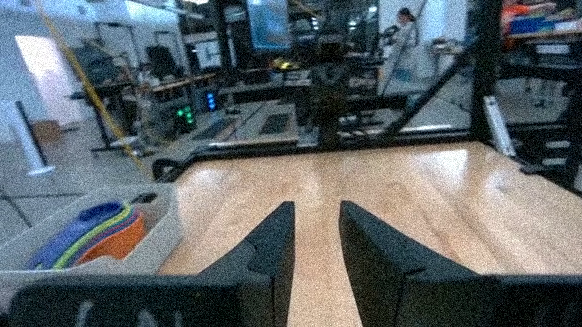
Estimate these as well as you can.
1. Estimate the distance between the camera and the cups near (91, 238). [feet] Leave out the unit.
1.1
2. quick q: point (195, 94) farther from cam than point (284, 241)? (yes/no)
Yes.
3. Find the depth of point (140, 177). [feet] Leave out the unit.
10.2
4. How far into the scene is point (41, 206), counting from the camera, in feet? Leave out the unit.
8.8
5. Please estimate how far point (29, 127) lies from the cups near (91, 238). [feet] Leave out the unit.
14.6
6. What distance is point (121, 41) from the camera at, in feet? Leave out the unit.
15.2
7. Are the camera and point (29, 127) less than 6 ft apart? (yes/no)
No.
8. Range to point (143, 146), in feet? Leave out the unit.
13.2
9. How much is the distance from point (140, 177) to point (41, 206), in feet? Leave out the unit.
2.8
